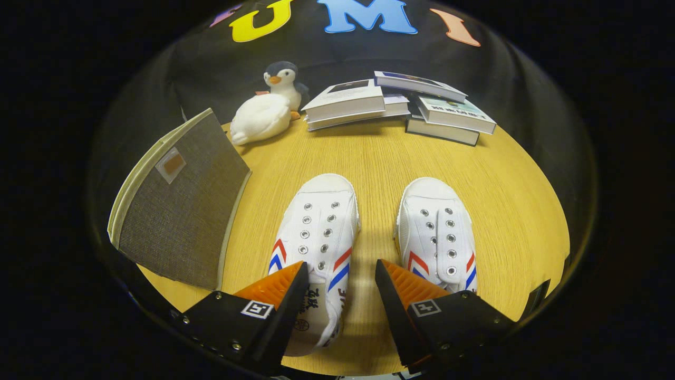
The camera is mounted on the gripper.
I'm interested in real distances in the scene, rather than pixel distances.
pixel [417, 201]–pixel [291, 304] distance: 16.2 centimeters
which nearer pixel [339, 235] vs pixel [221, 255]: pixel [339, 235]
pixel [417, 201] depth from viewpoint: 17.6 centimeters
